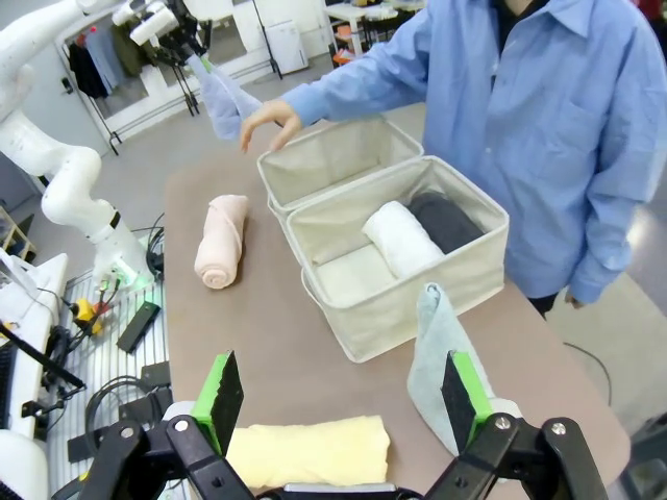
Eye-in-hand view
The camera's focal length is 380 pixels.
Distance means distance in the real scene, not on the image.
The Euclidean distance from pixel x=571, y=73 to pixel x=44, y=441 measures 1303mm.
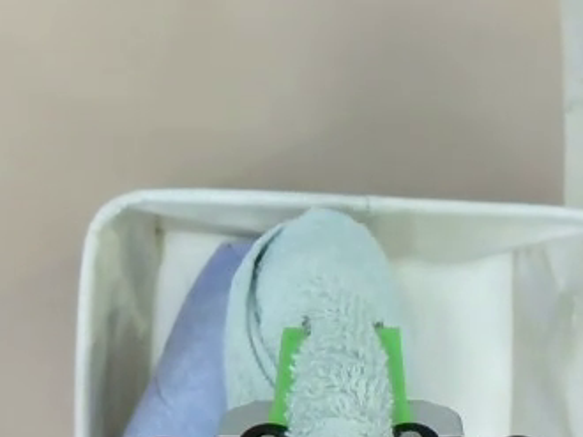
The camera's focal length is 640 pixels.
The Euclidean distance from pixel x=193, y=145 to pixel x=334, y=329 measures 328mm.
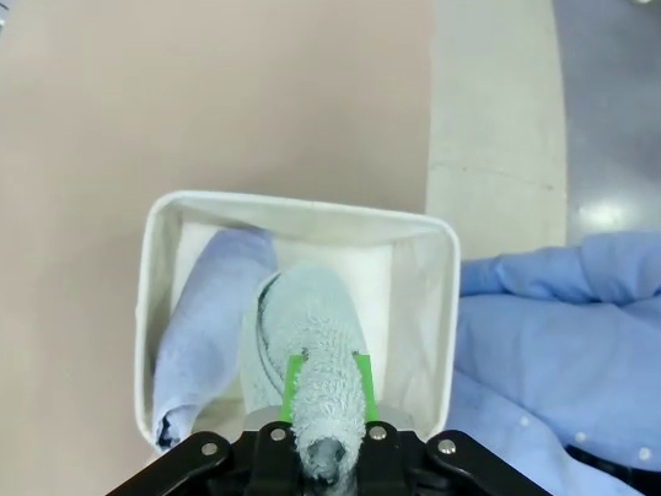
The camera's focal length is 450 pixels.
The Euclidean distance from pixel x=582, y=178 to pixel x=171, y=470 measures 2004mm.
